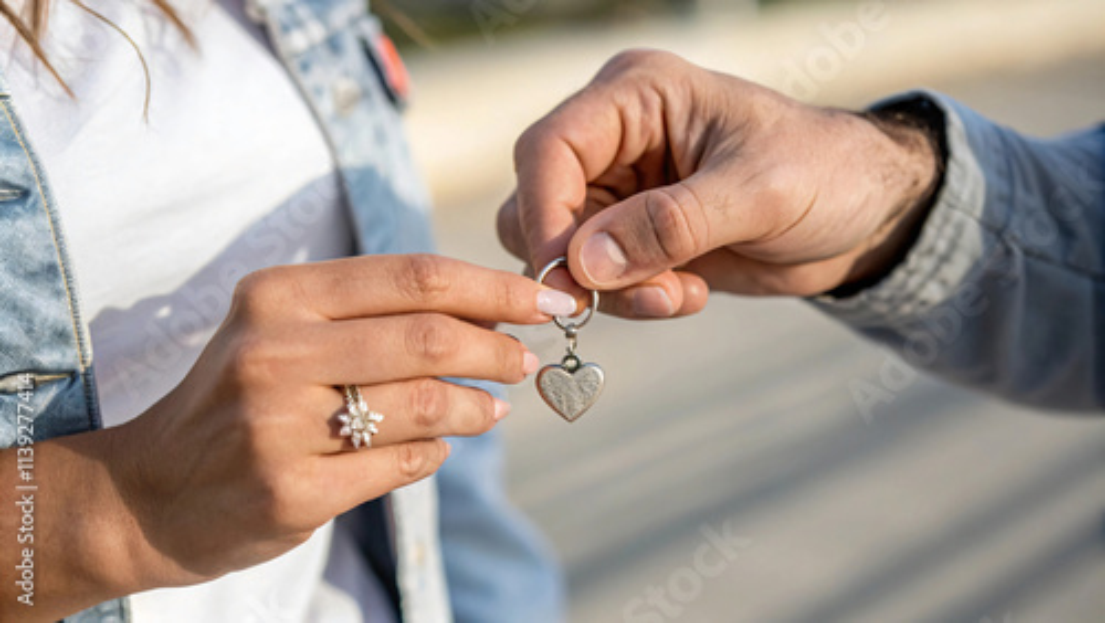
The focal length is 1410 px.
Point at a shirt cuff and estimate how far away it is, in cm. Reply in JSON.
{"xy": [935, 237], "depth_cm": 44.0}
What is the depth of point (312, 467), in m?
0.312
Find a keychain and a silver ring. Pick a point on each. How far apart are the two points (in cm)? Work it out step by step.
Keychain: at (571, 370), depth ≈ 39.6 cm
Silver ring: at (586, 312), depth ≈ 39.9 cm
Offset in the image plane ≈ 1.7 cm
Depth offset = 39.9 - 39.6 = 0.3 cm
Distance = √(offset in the image plane² + depth offset²) = √(1.7² + 0.3²) = 1.7 cm
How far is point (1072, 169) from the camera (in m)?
0.469
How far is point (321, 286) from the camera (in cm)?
31.5
